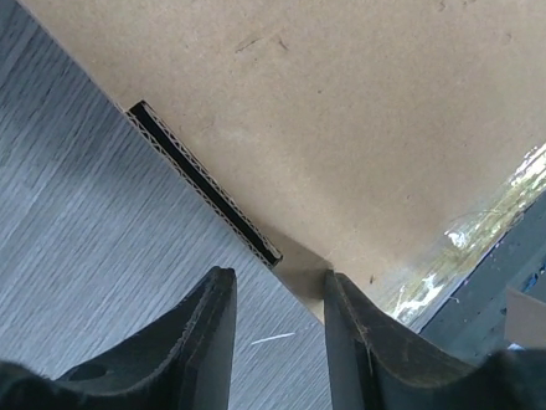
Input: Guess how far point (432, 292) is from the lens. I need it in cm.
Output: Point (432, 292) sits about 17.4 cm away.
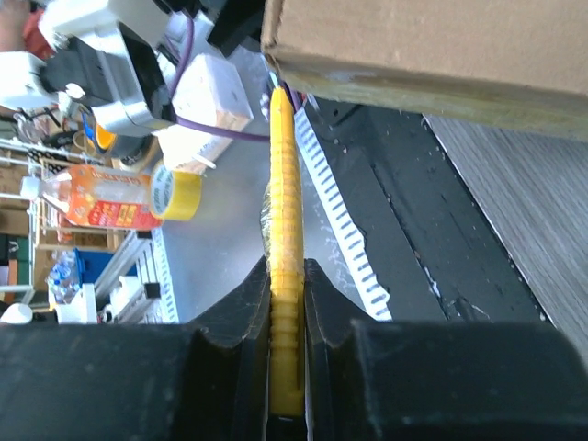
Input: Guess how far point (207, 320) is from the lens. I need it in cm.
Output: Point (207, 320) sits about 7.9 cm away.
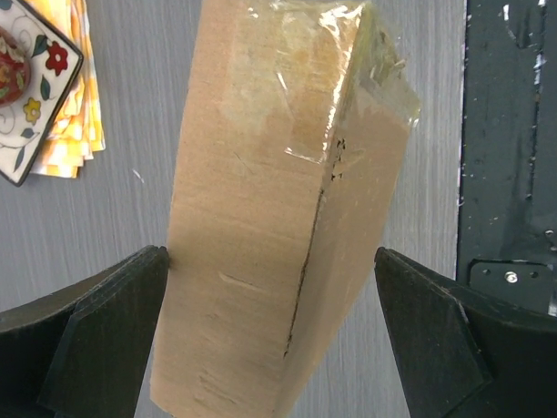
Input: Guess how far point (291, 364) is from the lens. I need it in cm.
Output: Point (291, 364) sits about 14.9 cm away.
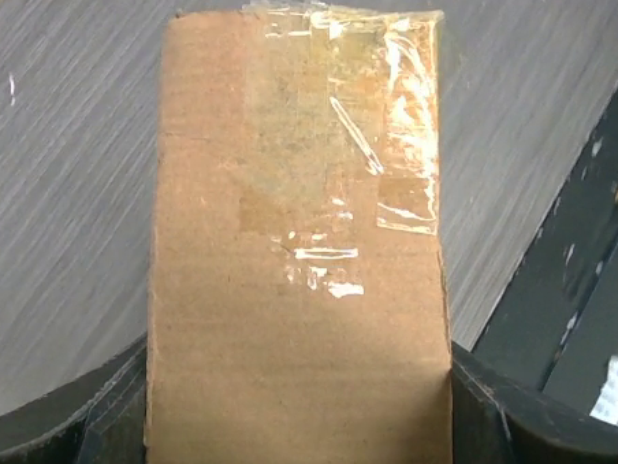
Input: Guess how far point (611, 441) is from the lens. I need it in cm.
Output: Point (611, 441) sits about 6.8 cm away.
